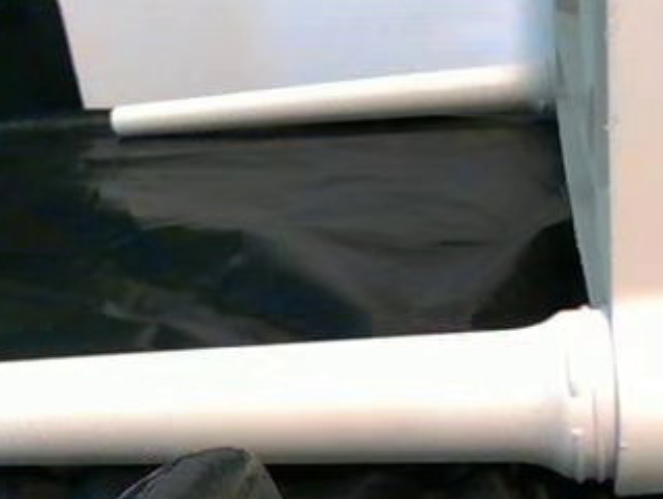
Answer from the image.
Give me the range from the camera to point 589,354. [inches] Round it. Just the number. Answer: 8
Determine whether point 645,138 is positioned at a distance of less than 20 inches from the camera. (Y/N) Answer: Y
More than 20 inches between the camera and point 466,477? (Y/N) Answer: N
